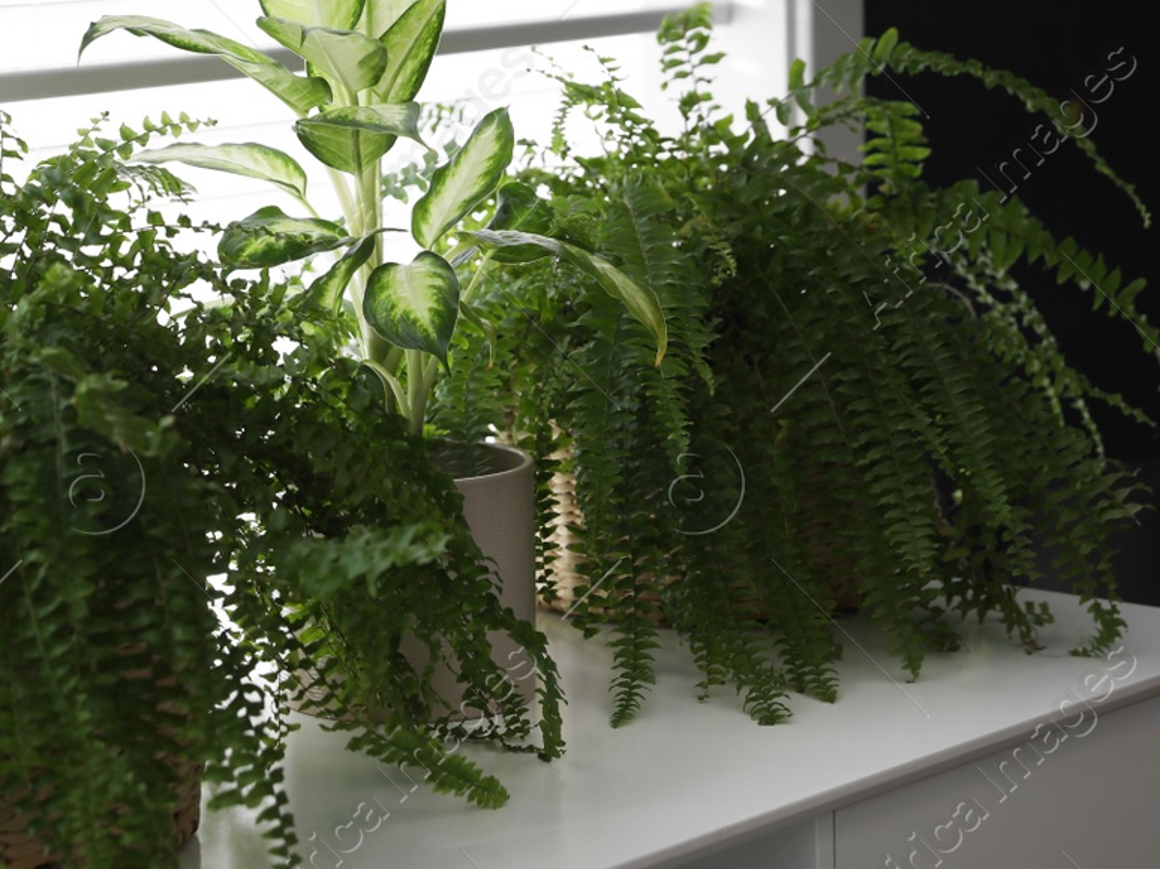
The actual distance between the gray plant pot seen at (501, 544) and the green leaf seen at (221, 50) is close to 0.3 metres.
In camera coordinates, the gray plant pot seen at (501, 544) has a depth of 1.8 metres.
